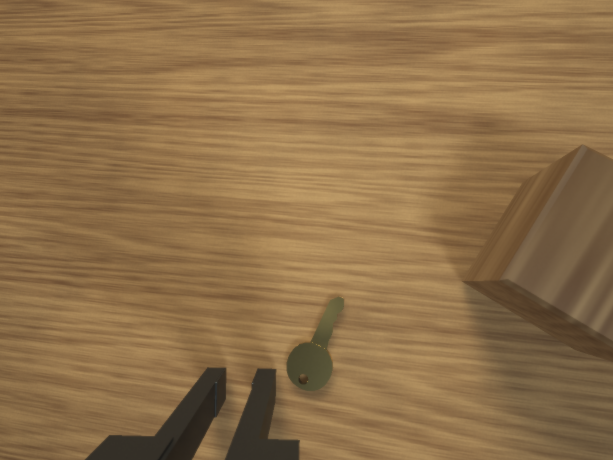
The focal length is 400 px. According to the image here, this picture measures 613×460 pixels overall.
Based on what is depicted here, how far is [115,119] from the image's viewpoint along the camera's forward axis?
18.9 cm

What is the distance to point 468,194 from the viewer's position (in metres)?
0.161

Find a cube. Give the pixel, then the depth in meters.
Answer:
(564, 254), 0.110 meters

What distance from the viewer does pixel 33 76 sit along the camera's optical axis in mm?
198

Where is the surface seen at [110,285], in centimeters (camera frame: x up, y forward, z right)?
(-2.5, 17.8, -8.8)

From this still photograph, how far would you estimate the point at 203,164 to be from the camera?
179 millimetres

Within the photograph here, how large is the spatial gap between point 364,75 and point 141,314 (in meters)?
0.144

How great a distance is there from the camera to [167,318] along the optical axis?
0.564ft

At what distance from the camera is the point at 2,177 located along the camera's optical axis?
19.3 cm

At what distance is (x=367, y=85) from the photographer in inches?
6.82

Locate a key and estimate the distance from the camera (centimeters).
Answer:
(315,352), 15.8 centimeters

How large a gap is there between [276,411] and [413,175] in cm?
11.2

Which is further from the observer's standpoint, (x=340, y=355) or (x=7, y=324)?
(x=7, y=324)

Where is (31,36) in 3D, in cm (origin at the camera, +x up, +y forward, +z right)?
(9.9, 20.2, -14.1)

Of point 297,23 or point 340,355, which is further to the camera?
point 297,23

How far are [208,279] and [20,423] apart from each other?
106 millimetres

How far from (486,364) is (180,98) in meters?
0.174

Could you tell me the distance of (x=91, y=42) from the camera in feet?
0.644
